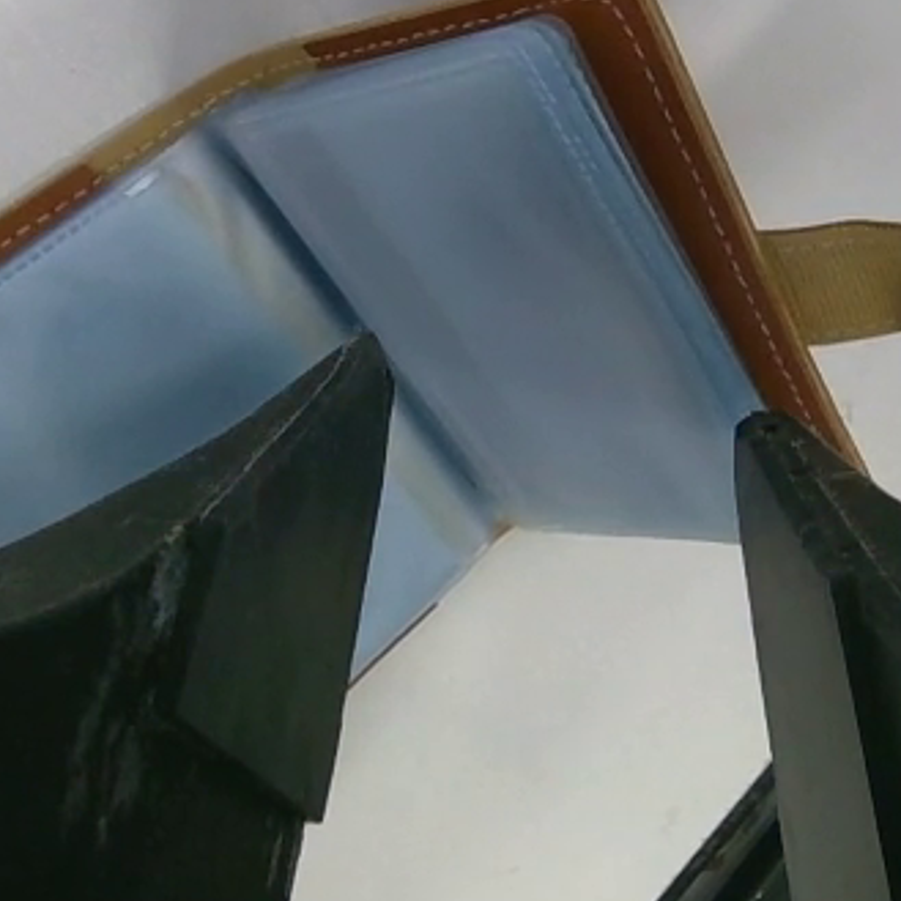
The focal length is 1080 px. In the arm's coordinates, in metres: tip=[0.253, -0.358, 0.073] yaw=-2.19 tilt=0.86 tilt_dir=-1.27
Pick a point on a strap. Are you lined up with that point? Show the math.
Strap: pixel (855, 277)
Going straight down, the gripper lands at: (481, 389)
Offset right in the picture ≈ 0.028 m
Offset up in the picture ≈ 0.023 m
Picture right, in the arm's axes = (cos(yaw), sin(yaw)) = (cos(-2.19), sin(-2.19)) = (-0.580, -0.814)
Picture up, in the arm's axes = (-sin(yaw), cos(yaw)) = (0.814, -0.580)
Move = offset right * picture right + offset up * picture up = 0.028 * (-0.580, -0.814) + 0.023 * (0.814, -0.580) = (0.002, -0.036) m
New position = tip + move = (0.253, -0.358) + (0.002, -0.036) = (0.255, -0.394) m
Distance to move = sqrt(0.002^2 + (-0.036)^2) = 0.036 m
Lined up (within 0.02 m)? 0.036 >= 0.02, so no
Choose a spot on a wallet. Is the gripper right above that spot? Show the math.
Wallet: pixel (483, 182)
Going straight down, the gripper lands at: (481, 389)
Offset right in the picture ≈ -0.009 m
Offset up in the picture ≈ 0.035 m
Picture right, in the arm's axes = (cos(yaw), sin(yaw)) = (cos(-2.19), sin(-2.19)) = (-0.580, -0.814)
Picture up, in the arm's axes = (-sin(yaw), cos(yaw)) = (0.814, -0.580)
Move = offset right * picture right + offset up * picture up = -0.009 * (-0.580, -0.814) + 0.035 * (0.814, -0.580) = (0.034, -0.013) m
New position = tip + move = (0.253, -0.358) + (0.034, -0.013) = (0.287, -0.371) m
Distance to move = sqrt(0.034^2 + (-0.013)^2) = 0.036 m
Lined up (within 0.02 m)? 0.036 >= 0.02, so no
